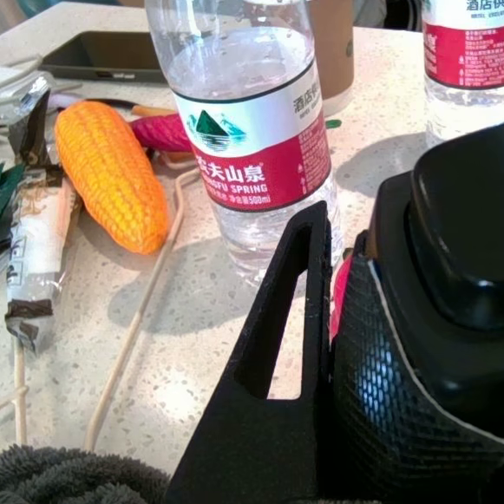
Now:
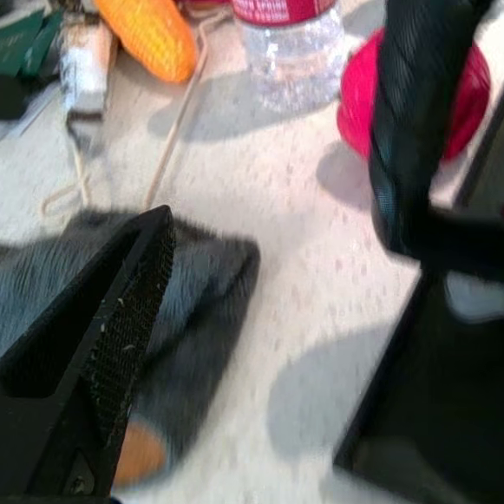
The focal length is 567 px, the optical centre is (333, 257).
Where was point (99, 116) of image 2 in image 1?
[47, 306]
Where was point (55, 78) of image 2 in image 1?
[7, 248]
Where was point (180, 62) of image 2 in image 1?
[148, 233]
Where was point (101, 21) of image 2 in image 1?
[64, 179]
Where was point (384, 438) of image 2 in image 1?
out of view
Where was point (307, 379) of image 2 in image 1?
out of view
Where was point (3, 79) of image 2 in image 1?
out of view
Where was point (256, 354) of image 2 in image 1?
out of view
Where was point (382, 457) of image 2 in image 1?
out of view
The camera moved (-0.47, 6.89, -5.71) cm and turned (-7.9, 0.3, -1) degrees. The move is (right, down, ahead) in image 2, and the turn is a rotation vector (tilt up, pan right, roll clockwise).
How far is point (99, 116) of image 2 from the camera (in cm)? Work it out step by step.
Match in image 1: (47, 306)
Lens distortion: small
Corrected for the turn = (47, 306) rotated by (7.9, -0.3, 1) degrees = (44, 223)
Parallax in y = 223 - 116 = 107 px
Pixels from centre = 223 - 257 = -34 px
Depth = (focal length × move down - pixels from centre × move ahead) / parallax = (567 × 6.89 - (-34) × (-5.71)) / 107 = (3906.63 - 194.14) / 107 = 3712.49 / 107 = 34.7 cm
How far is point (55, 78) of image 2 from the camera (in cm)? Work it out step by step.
Match in image 1: (7, 248)
Lens distortion: small
Corrected for the turn = (7, 248) rotated by (7.9, -0.3, 1) degrees = (0, 163)
Parallax in y = 163 - 78 = 85 px
Pixels from centre = 163 - 257 = -94 px
Depth = (focal length × move down - pixels from centre × move ahead) / parallax = (567 × 6.89 - (-94) × (-5.71)) / 85 = (3906.63 - 536.74) / 85 = 3369.89 / 85 = 39.6 cm
